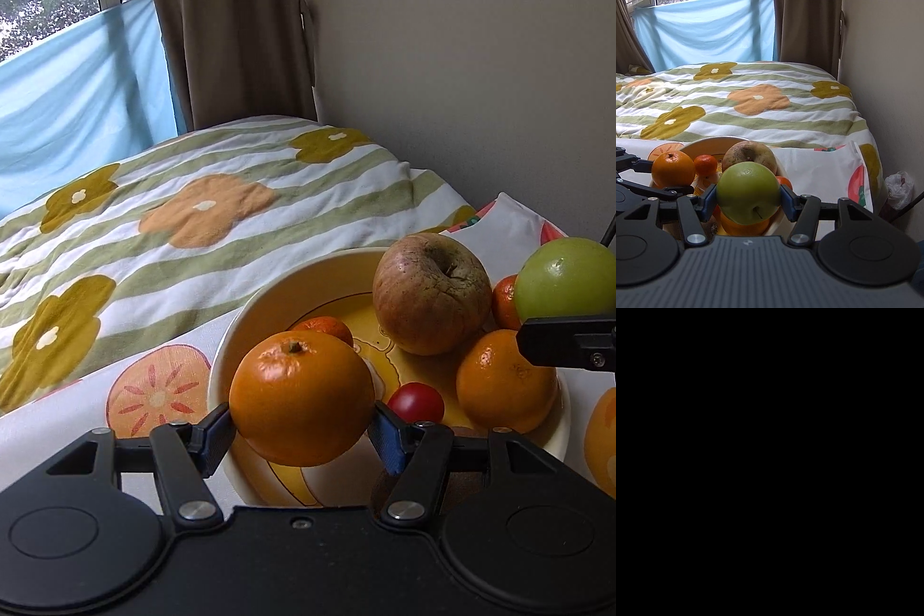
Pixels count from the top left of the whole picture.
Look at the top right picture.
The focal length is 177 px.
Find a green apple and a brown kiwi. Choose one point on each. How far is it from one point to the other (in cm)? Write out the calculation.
Green apple: pixel (748, 193), depth ~ 11.8 cm
Brown kiwi: pixel (710, 226), depth ~ 18.1 cm
Offset across the image ~ 7.2 cm
Depth offset = 18.1 - 11.8 = 6.3 cm
Straight-line distance = sqrt(offset across the image**2 + depth offset**2) = sqrt(7.2**2 + 6.3**2) = 9.6 cm
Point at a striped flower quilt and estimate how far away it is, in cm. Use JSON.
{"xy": [745, 104], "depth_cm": 75.6}
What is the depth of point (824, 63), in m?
1.18
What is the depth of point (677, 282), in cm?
3.4
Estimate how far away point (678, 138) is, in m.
0.60
